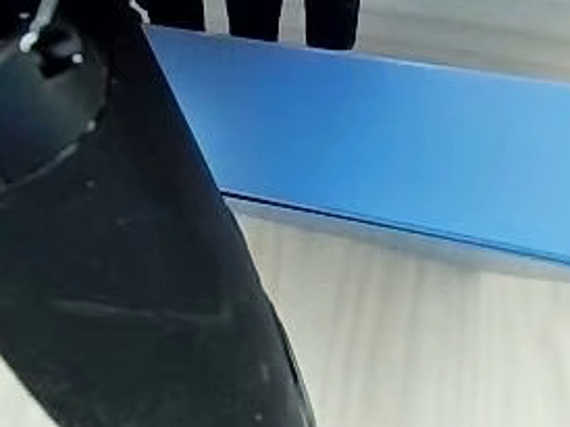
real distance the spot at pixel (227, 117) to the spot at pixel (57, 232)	56 millimetres
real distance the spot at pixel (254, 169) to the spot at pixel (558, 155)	49 millimetres
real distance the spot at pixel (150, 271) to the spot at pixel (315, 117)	53 millimetres
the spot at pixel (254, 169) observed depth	112 millimetres
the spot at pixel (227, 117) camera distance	113 millimetres
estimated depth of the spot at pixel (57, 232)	62 millimetres
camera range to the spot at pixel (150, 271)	71 millimetres
